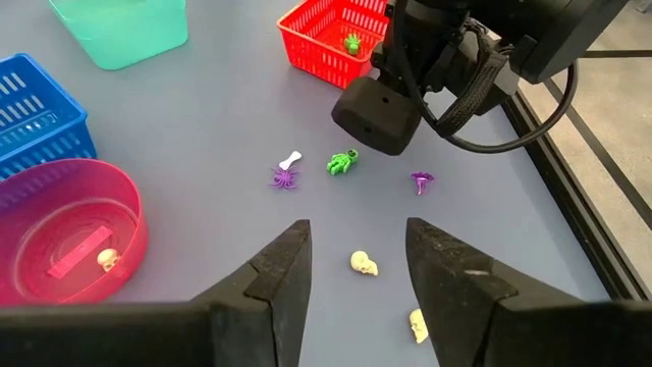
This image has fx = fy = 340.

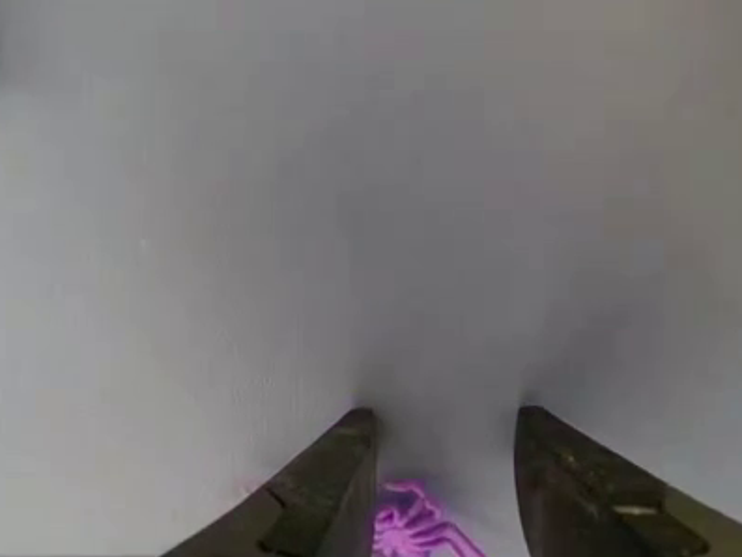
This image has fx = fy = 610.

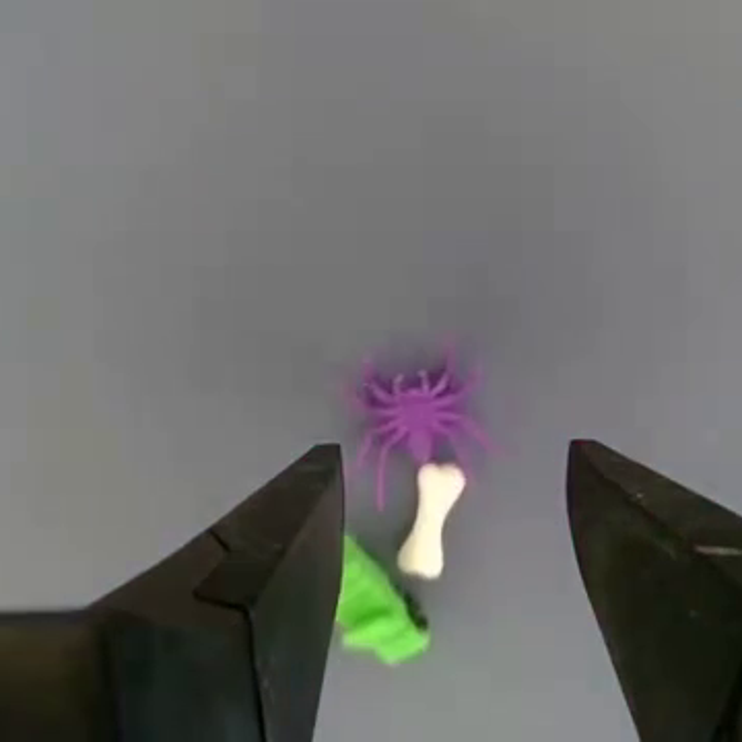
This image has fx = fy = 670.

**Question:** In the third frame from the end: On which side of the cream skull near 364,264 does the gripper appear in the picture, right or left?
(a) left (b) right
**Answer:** (a) left

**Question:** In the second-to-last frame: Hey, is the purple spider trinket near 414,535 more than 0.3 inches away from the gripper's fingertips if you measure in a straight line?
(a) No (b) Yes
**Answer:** (b) Yes

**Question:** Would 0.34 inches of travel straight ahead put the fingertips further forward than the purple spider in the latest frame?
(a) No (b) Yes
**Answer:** (a) No

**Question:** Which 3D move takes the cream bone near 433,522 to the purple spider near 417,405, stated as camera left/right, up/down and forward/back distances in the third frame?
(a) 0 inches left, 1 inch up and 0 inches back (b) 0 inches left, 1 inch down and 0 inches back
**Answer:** (a) 0 inches left, 1 inch up and 0 inches back

